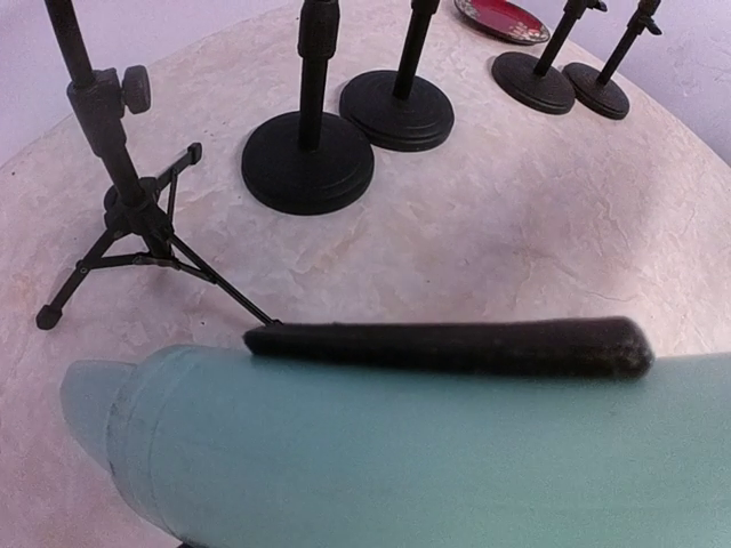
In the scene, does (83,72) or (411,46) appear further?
(411,46)

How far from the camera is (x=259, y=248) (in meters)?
0.283

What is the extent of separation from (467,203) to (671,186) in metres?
0.321

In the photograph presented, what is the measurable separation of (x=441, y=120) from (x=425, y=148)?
0.036 metres

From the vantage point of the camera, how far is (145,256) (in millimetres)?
243

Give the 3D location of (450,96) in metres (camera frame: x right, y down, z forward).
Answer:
(0.091, -0.193, 0.404)

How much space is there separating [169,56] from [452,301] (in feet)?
1.349

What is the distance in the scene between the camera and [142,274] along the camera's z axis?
0.852ft

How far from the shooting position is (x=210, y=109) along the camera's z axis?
34.7 cm

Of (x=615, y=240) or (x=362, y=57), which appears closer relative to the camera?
(x=615, y=240)

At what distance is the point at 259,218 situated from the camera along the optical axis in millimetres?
295

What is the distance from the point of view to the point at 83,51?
0.116 meters

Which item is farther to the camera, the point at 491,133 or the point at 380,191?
the point at 491,133

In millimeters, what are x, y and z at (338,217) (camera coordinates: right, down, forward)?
(-22, -43, 306)

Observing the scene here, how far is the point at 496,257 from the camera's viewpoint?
0.309m

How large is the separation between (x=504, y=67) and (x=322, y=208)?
317 mm

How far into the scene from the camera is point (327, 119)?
33.4 cm
